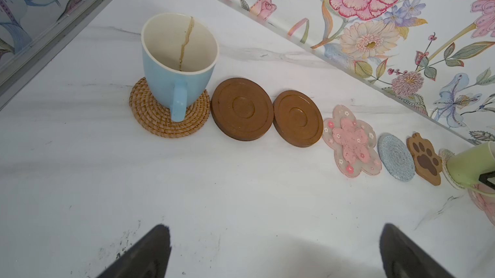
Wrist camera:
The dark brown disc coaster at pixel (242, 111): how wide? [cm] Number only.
10.7
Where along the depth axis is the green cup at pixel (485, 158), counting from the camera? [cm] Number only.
49.7
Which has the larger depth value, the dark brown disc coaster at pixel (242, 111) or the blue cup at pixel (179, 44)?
dark brown disc coaster
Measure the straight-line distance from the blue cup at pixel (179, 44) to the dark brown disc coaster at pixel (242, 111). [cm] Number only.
13.3
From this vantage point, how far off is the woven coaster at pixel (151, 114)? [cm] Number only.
30.1
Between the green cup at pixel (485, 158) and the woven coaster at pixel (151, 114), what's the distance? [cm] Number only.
68.4
